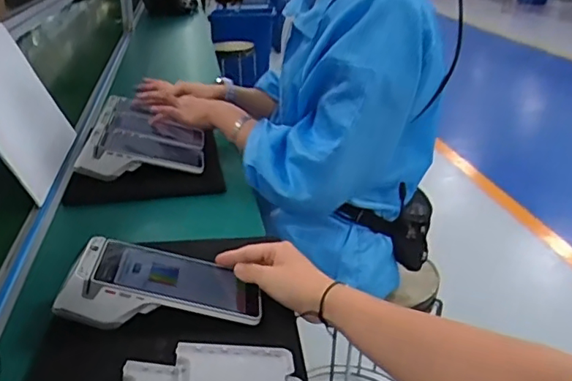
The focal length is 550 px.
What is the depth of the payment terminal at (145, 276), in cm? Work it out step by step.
Edge pixels: (66, 275), (262, 317)
Real size ≈ 20.4 cm
Apparent size = √((262 − 66)² + (317 − 275)²) = 200 px
Distance from the camera = focal length × real size / apparent size = 550 × 20.4 / 200 = 56.1 cm
